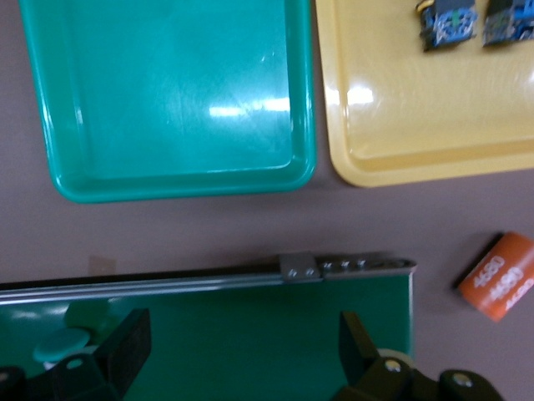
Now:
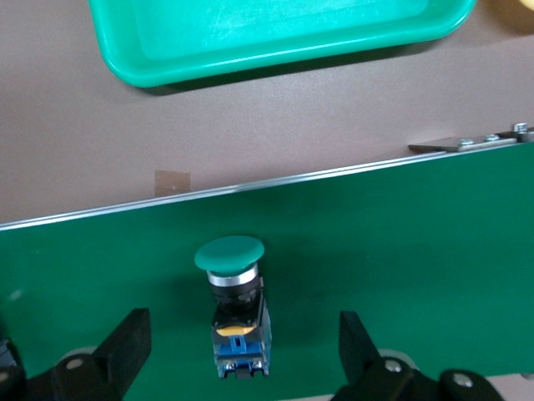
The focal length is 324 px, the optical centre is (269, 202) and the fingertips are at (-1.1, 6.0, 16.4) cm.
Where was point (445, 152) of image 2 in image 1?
[280, 277]
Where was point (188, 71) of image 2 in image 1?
[115, 196]
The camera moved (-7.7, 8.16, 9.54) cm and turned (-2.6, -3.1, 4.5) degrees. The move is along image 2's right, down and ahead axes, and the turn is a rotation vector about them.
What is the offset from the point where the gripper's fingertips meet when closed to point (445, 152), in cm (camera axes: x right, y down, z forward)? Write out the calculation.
Same point in image 1: (280, 277)
Lens distortion: small
Without the rotation = (280, 277) rotated by (2.6, 3.1, -4.5) degrees = (303, 260)
Shift in x = 303 - 445 = -142 px
Pixels from centre = 303 - 269 = 34 px
Depth = (focal length · move right - pixels from centre · move ahead) / shift = (324 · (-7.7) - 34 · 9.54) / (-142) = (-2494.8 - 324.36) / (-142) = -2819.16 / (-142) = 19.9 cm
Right of the camera ≈ 11.0 cm
Down from the camera ≈ -3.1 cm
Offset = (right, down, depth) - fingertips = (11.0, -3.1, 19.9) - (-1.1, 6.0, 16.4) = (12.1, -9.1, 3.5) cm
Between the fingers? no
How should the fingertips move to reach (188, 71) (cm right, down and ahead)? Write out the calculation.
Same point in image 1: (115, 196)
Lens distortion: small
Without the rotation = (115, 196) rotated by (2.6, 3.1, -4.5) degrees = (135, 193)
Shift in y = 193 - 71 = 122 px
Pixels from centre = 193 - 202 = -9 px
Depth = (focal length · move down - pixels from centre · move ahead) / shift = (324 · 8.16 - (-9) · 9.54) / 122 = (2643.84 - (-85.86)) / 122 = 2729.7 / 122 = 22.4 cm
Right of the camera = (x - centre x) · depth / focal length = (188 - 269) · 22.4 / 324 = -5.6 cm
Down from the camera = (y - centre y) · depth / focal length = (71 - 202) · 22.4 / 324 = -9.1 cm
Offset = (right, down, depth) - fingertips = (-5.6, -9.1, 22.4) - (-1.1, 6.0, 16.4) = (-4.5, -15.1, 6.0) cm
Between the fingers? no
